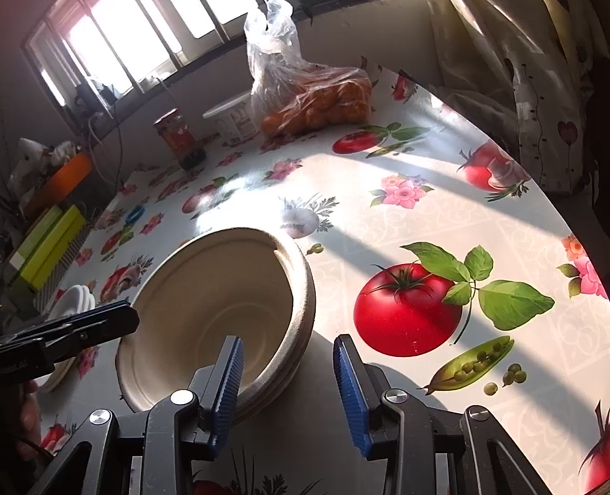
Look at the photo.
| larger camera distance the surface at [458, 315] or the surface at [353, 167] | surface at [353, 167] |
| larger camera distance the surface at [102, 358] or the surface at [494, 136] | surface at [494, 136] |
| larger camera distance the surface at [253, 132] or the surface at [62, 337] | surface at [253, 132] |
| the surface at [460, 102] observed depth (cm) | 49.2 |
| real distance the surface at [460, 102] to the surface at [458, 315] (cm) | 55.9 |
